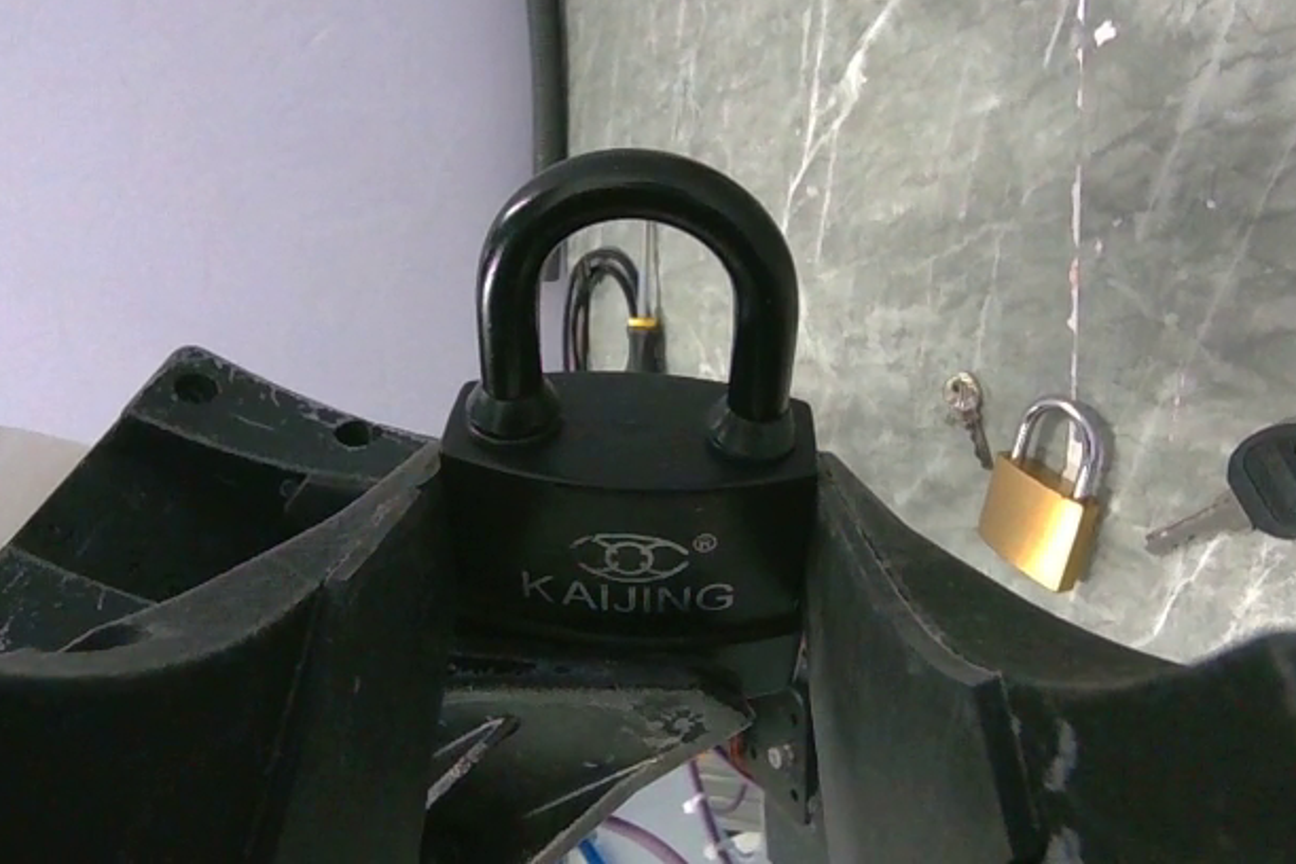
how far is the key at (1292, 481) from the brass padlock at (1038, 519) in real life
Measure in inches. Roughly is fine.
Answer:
3
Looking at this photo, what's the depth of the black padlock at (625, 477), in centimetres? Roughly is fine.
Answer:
12
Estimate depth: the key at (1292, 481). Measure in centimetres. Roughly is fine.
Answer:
22
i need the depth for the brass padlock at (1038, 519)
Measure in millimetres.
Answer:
287
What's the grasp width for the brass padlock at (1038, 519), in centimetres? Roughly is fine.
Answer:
3
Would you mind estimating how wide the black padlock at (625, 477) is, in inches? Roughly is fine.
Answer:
2
